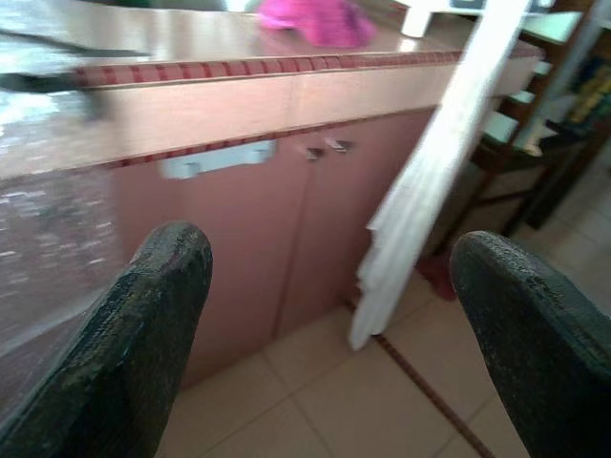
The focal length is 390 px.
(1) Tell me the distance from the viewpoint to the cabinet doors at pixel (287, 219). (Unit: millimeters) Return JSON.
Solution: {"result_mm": 661}
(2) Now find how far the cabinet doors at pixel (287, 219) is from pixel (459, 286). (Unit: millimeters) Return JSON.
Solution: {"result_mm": 566}
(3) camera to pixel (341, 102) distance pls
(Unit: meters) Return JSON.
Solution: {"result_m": 0.475}
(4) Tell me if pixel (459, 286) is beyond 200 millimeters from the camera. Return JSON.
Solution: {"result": false}
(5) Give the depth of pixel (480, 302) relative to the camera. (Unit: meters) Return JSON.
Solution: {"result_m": 0.089}
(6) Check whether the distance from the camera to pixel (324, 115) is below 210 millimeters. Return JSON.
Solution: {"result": false}
